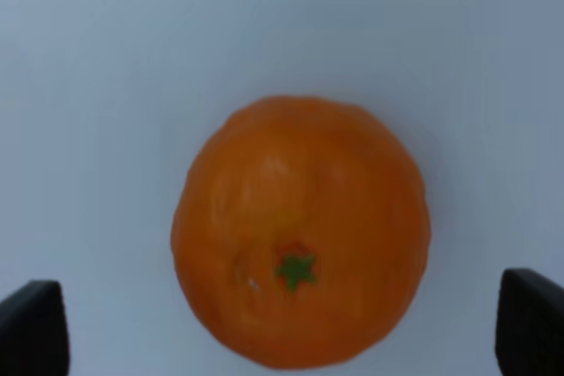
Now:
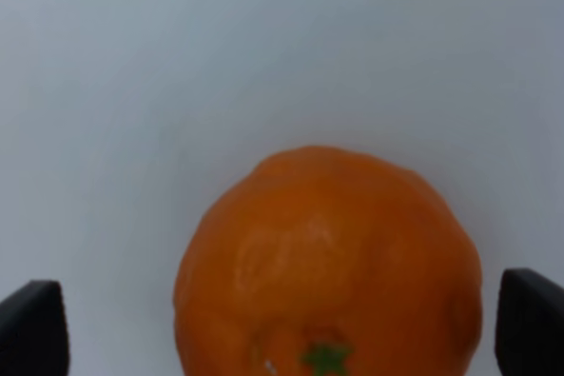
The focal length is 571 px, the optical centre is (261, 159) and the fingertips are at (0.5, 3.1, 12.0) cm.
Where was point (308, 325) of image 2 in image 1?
[277, 243]
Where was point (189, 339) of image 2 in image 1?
[186, 271]
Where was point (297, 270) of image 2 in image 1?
[259, 200]
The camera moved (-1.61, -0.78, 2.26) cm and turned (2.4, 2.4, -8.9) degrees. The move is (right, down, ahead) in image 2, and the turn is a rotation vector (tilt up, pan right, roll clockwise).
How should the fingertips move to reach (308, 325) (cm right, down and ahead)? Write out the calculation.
Match in image 1: (277, 243)
Lens distortion: small
With the camera's turn undone = (277, 243) rotated by (-2.4, -2.4, 8.9) degrees = (238, 267)
Parallax in x = 238 - 308 = -70 px
Pixels from centre = 238 - 261 = -23 px
Depth = (focal length * move right - pixels from centre * move ahead) / parallax = (571 * (-1.61) - (-23) * 2.26) / (-70) = (-919.31 - (-51.98)) / (-70) = -867.33 / (-70) = 12.4 cm
Right of the camera = (x - centre x) * depth / focal length = (308 - 261) * 12.4 / 571 = 1.0 cm
Down from the camera = (y - centre y) * depth / focal length = (325 - 159) * 12.4 / 571 = 3.6 cm
Offset = (right, down, depth) - fingertips = (1.0, 3.6, 12.4) - (0.5, 3.1, 12.0) = (0.5, 0.5, 0.4) cm
Between the fingers? yes
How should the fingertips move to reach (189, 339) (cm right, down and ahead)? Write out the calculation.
Match in image 1: (186, 271)
Lens distortion: small
With the camera's turn undone = (186, 271) rotated by (-2.4, -2.4, 8.9) degrees = (142, 282)
Parallax in y = 282 - 339 = -57 px
Pixels from centre = 282 - 159 = 123 px
Depth = (focal length * move down - pixels from centre * move ahead) / parallax = (571 * (-0.78) - 123 * 2.26) / (-57) = (-445.38 - 277.98) / (-57) = -723.36 / (-57) = 12.7 cm
Right of the camera = (x - centre x) * depth / focal length = (189 - 261) * 12.7 / 571 = -1.6 cm
Down from the camera = (y - centre y) * depth / focal length = (339 - 159) * 12.7 / 571 = 4.0 cm
Offset = (right, down, depth) - fingertips = (-1.6, 4.0, 12.7) - (0.5, 3.1, 12.0) = (-2.1, 0.9, 0.7) cm
Between the fingers? maybe
